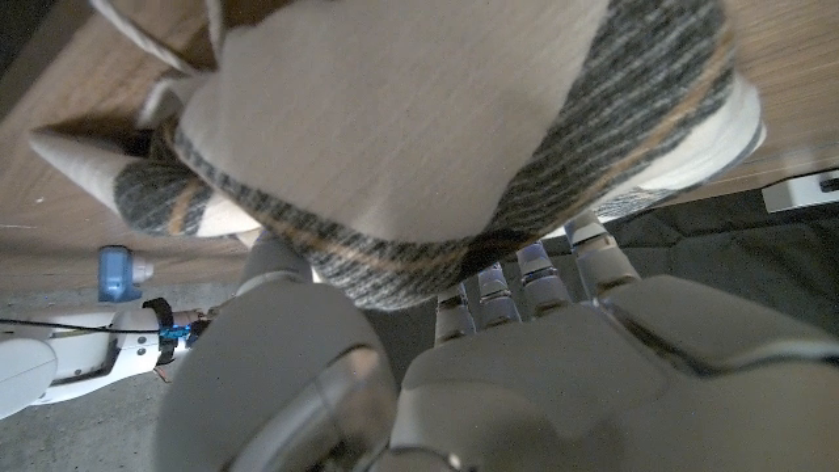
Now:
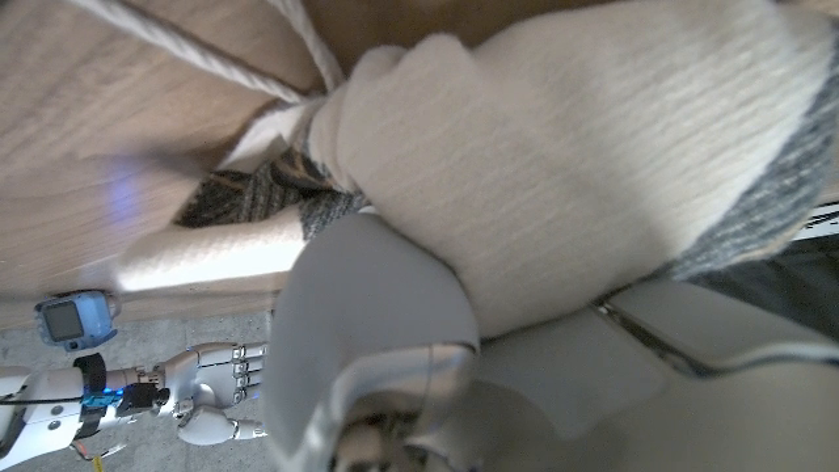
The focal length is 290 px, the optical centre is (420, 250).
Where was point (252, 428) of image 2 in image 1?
hidden
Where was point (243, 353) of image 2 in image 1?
hidden
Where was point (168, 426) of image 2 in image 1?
hidden
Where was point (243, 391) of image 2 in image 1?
hidden
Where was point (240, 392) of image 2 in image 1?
hidden
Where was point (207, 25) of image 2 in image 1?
out of view
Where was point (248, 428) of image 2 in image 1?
hidden
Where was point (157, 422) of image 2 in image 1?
hidden
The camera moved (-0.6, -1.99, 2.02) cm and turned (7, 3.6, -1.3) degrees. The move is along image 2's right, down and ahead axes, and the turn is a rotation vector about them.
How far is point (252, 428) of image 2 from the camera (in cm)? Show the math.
In image 1: hidden, so can't triangulate
Depth by eye ~ 47.1 cm
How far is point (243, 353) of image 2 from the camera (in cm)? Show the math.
In image 1: hidden, so can't triangulate
Depth by eye ~ 46.7 cm
